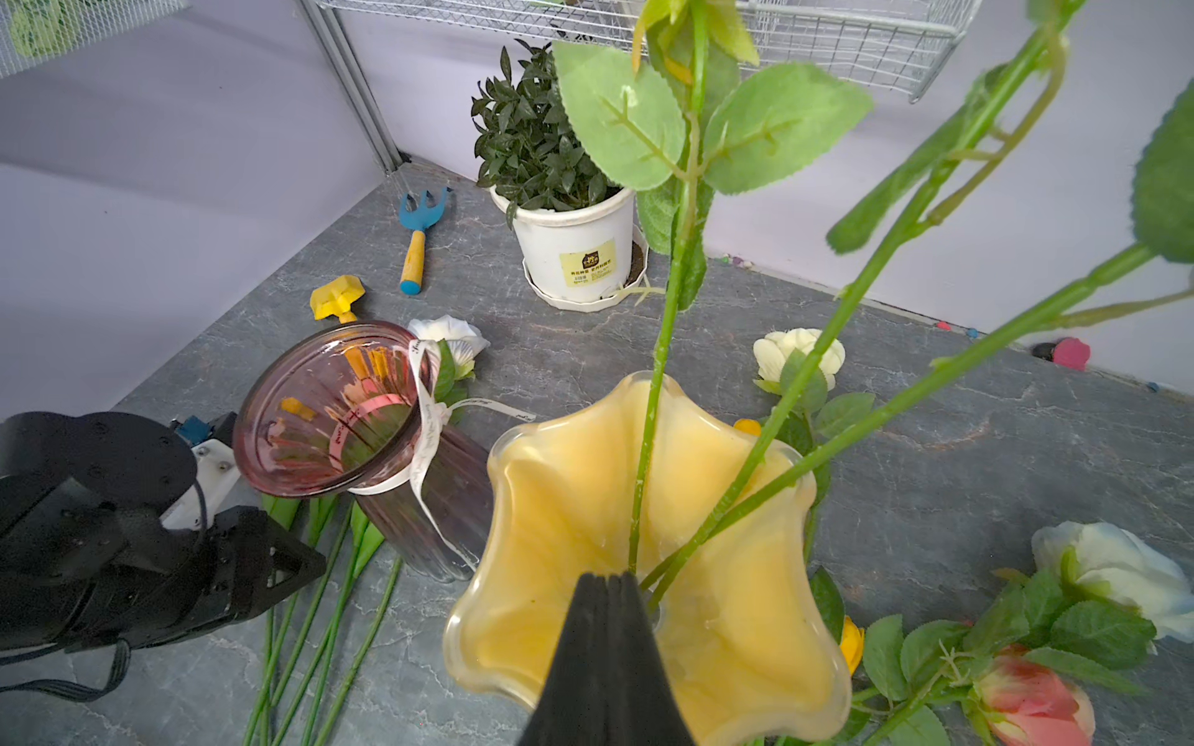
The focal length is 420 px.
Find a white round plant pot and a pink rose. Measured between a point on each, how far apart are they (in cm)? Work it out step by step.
White round plant pot: at (578, 250), depth ≈ 44.7 cm
Pink rose: at (1038, 710), depth ≈ 25.9 cm
Gap in the image plane ≈ 43.0 cm
Depth gap = 44.7 − 25.9 = 18.8 cm
Straight-line distance = √(gap in the image plane² + depth gap²) = √(43.0² + 18.8²) = 46.9 cm
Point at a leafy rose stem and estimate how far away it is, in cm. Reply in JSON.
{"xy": [690, 177], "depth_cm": 14.0}
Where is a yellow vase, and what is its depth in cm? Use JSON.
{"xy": [756, 669], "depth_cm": 16.1}
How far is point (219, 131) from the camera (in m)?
0.55
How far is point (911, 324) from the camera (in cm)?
48.4
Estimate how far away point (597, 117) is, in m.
0.14
